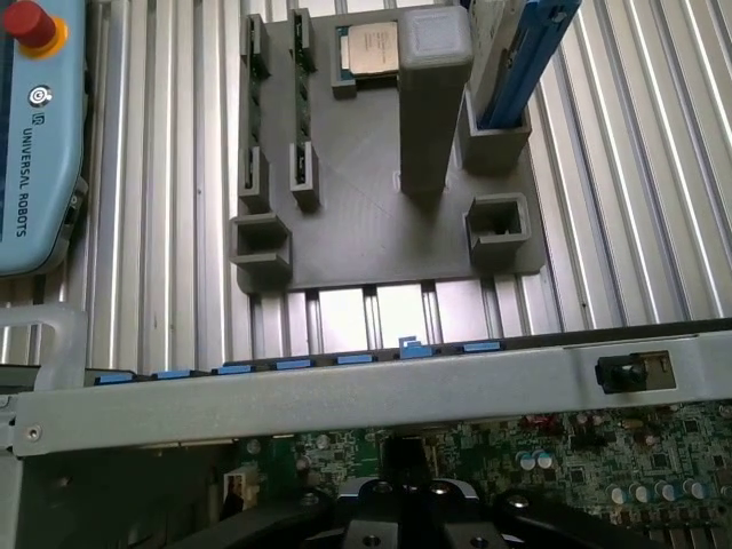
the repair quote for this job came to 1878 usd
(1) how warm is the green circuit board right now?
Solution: can't tell from the photo
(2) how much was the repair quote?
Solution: 1878 usd
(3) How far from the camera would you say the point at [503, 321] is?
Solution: I'd say 294 mm.
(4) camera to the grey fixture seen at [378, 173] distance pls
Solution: The depth is 320 mm.
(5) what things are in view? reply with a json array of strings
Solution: ["teach pendant", "red button", "grey fixture", "processor chip", "ram sticks", "metal chassis", "circuit board", "gripper", "ridged metal table"]
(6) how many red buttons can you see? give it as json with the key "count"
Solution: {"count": 1}
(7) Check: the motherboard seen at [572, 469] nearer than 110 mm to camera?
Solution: no
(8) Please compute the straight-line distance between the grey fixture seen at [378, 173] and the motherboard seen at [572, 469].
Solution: Just about 222 mm.
